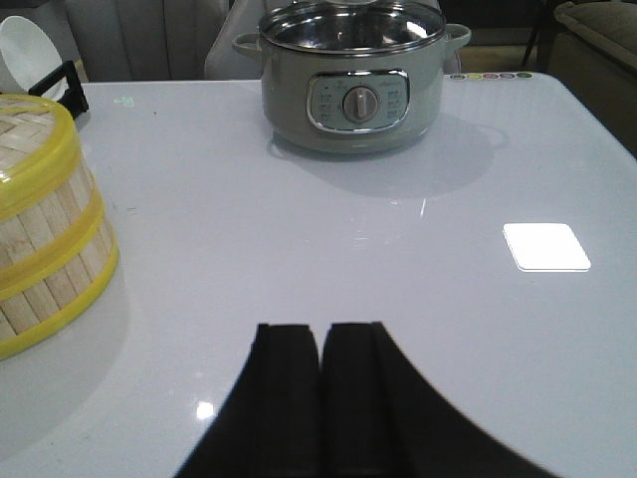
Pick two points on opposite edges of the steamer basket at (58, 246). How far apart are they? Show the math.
True size ≈ 19.9 cm
Opposite edges: (58, 105), (58, 329)
Size in pixels = 329 - 105 = 224 px
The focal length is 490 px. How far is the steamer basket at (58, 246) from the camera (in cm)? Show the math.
Distance = focal length · true size / size in pixels = 490 · 19.9 / 224 = 43.5 cm
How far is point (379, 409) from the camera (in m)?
0.088
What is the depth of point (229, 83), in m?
0.859
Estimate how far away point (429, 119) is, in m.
0.629
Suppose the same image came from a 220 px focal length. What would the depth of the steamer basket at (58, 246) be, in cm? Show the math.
Distance = focal length · true size / size in pixels = 220 · 19.9 / 224 = 19.5 cm
